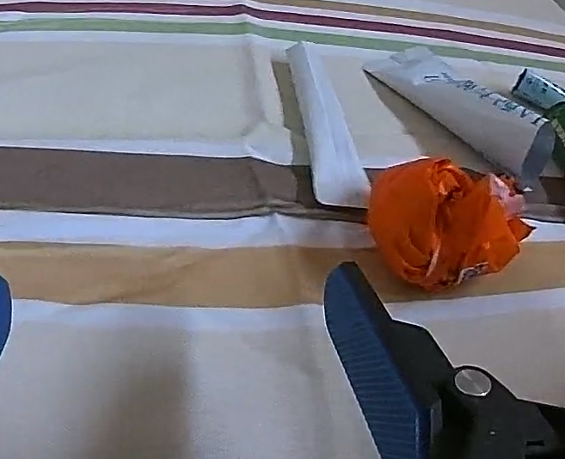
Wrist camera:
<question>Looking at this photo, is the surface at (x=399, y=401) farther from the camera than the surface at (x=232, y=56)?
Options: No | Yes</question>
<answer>No</answer>
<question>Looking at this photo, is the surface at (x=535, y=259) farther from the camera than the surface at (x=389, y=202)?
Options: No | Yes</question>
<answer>Yes</answer>
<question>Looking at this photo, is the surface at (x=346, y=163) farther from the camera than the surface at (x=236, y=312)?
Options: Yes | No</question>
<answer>Yes</answer>
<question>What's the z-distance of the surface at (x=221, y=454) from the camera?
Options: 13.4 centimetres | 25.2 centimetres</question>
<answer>13.4 centimetres</answer>
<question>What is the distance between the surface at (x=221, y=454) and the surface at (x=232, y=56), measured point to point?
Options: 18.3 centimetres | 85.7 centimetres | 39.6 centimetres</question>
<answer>18.3 centimetres</answer>
